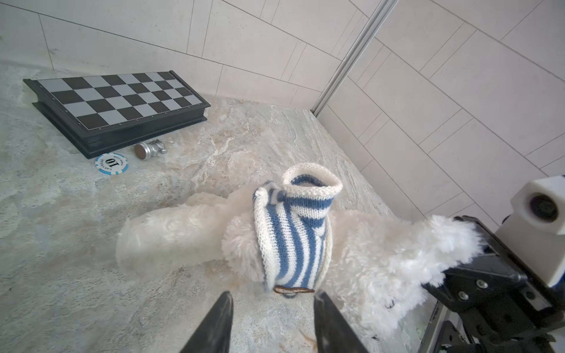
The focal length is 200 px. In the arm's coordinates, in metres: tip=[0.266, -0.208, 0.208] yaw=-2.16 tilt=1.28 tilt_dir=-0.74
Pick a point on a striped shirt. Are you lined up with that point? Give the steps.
Striped shirt: at (290, 241)
Where the gripper would land if it went straight down: below the picture
Gap right in the picture ≈ 0.028 m
Gap up in the picture ≈ 0.049 m
Picture right, in the arm's axes = (cos(yaw), sin(yaw)) = (cos(-2.16), sin(-2.16)) = (-0.556, -0.831)
Picture up, in the arm's axes = (-sin(yaw), cos(yaw)) = (0.831, -0.556)
Move = gap right × picture right + gap up × picture up = 0.028 × (-0.556, -0.831) + 0.049 × (0.831, -0.556) = (0.025, -0.051) m
New position = tip + move = (0.266, -0.208) + (0.025, -0.051) = (0.291, -0.259) m
Length of the move = √(0.025² + (-0.051)²) = 0.057 m
Lined up (within 0.02 m)? 0.057 ≥ 0.02, so no
